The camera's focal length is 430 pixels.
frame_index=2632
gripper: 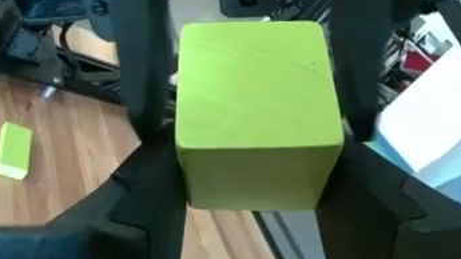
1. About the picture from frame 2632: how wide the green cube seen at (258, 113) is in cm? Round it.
3 cm
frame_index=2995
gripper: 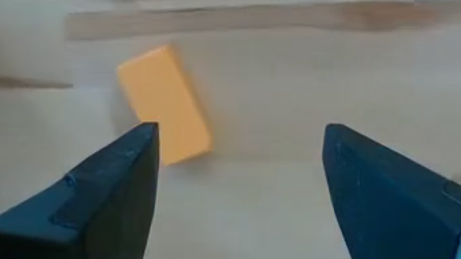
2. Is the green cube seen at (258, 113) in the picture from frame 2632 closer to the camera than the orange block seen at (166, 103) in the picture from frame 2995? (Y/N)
Y
